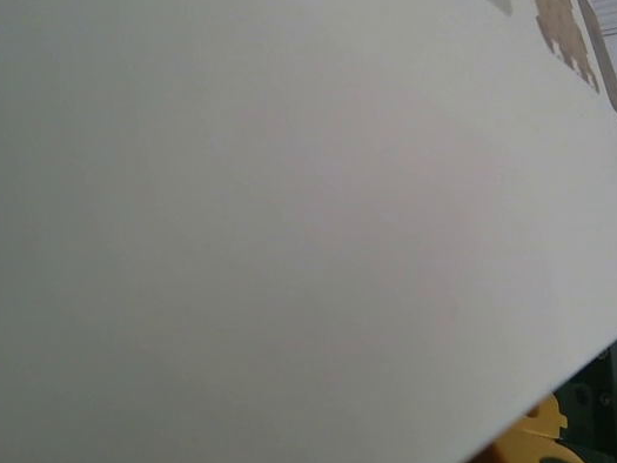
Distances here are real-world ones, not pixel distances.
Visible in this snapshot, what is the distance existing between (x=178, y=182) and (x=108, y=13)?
0.042ft

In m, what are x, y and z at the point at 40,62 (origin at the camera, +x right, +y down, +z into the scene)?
(-0.017, -0.011, 0.029)

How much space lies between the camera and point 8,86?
0.03 m

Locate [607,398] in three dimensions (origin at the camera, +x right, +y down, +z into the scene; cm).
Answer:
(9.6, 5.4, 14.3)

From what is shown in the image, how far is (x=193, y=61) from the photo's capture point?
0.04 metres

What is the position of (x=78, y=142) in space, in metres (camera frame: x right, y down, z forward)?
(-0.015, -0.006, 0.029)

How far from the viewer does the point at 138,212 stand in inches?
1.20

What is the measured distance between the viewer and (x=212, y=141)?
3.4cm

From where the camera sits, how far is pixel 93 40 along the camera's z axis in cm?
3.1

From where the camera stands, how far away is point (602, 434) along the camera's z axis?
13.8cm

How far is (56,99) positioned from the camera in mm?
29

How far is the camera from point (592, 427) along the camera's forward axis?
0.459 ft

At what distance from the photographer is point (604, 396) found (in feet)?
0.47
